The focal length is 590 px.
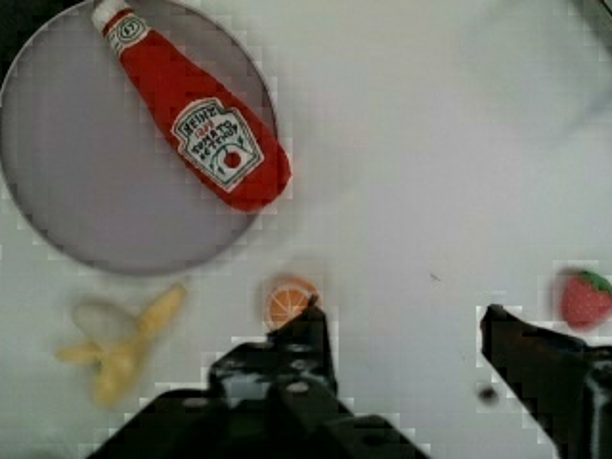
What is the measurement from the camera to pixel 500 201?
21.96 inches

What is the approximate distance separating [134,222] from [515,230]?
1.159ft

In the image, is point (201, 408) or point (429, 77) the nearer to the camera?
point (201, 408)

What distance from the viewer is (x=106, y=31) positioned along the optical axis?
494mm

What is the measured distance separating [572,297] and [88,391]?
1.500 ft

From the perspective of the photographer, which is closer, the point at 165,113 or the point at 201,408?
the point at 201,408

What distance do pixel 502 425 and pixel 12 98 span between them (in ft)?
1.734

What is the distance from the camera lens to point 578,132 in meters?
0.557

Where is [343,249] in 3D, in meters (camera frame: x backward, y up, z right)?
(-0.554, -0.019, 0.035)

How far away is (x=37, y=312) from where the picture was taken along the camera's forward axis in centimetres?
54.8

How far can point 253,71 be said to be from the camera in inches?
20.80

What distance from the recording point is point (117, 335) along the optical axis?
544 millimetres

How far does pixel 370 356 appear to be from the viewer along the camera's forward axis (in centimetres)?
55.3

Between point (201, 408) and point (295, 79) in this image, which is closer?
point (201, 408)

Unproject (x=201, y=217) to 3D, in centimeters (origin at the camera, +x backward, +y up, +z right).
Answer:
(-53.7, 1.1, -9.5)

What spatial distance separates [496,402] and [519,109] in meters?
0.273

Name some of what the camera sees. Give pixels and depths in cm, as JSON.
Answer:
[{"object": "plate", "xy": [71, 192], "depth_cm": 52.8}, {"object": "ketchup", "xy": [196, 119], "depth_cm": 46.3}, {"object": "strawberry", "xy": [590, 297], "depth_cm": 54.6}, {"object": "orange slice", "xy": [289, 299], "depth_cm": 54.6}]

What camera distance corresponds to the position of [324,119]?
0.546 metres
